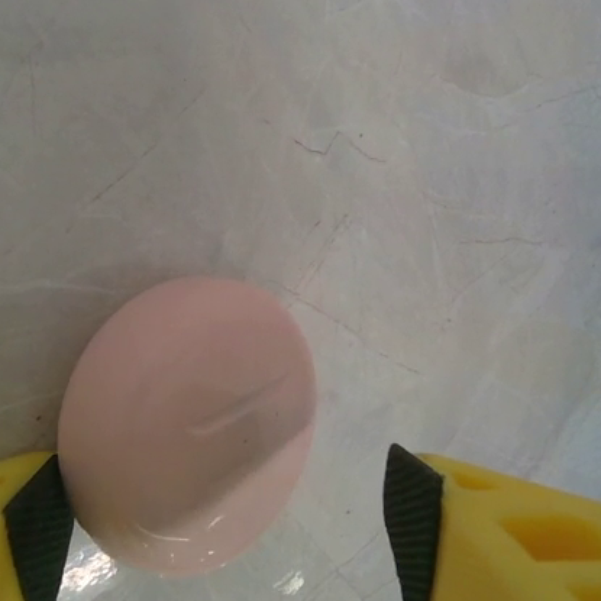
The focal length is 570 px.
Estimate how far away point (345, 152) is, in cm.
13.0
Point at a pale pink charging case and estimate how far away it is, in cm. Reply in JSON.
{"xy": [188, 410], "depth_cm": 8.1}
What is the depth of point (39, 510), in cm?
7.7
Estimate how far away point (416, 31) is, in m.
0.142
